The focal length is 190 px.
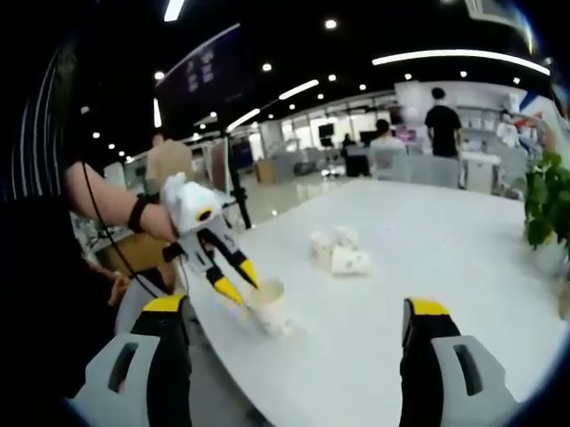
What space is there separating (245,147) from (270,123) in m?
1.077

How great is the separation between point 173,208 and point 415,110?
3.356 metres

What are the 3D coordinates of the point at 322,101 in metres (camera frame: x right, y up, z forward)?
(0.841, 3.491, 4.945)

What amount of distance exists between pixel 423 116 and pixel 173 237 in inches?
134.85

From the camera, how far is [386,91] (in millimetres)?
3994

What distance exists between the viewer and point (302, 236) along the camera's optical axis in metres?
0.654

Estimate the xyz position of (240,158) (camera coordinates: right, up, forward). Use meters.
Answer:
(-1.746, 1.835, 5.625)

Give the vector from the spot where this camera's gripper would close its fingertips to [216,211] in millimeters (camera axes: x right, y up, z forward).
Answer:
(-123, 63, 126)

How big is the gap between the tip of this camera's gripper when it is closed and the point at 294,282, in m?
0.325

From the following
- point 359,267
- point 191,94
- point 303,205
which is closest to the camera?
point 359,267

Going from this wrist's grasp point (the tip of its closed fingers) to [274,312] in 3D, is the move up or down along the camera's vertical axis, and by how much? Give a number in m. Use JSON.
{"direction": "down", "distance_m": 0.093}

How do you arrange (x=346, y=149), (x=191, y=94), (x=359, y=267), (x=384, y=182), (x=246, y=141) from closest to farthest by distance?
(x=359, y=267) < (x=191, y=94) < (x=384, y=182) < (x=346, y=149) < (x=246, y=141)

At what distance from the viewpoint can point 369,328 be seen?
271mm

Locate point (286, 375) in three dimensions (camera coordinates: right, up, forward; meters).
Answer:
(-0.014, -0.247, 0.215)

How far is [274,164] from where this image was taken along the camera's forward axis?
5.332 meters

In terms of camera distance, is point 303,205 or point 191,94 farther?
point 303,205

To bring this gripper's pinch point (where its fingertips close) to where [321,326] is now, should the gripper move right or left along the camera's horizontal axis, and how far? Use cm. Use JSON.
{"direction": "right", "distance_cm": 3.6}

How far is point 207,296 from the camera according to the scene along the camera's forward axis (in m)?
0.422

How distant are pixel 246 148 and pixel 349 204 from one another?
5368mm

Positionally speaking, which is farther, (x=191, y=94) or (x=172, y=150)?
(x=172, y=150)

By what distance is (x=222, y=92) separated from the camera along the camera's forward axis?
0.558m

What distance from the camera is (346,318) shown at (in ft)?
1.010

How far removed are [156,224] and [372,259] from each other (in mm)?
487

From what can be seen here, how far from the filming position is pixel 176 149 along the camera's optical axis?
1.176 metres

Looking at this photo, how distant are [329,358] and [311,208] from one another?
711 mm

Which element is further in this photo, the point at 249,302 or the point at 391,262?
the point at 391,262

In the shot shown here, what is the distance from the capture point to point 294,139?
17.662 feet
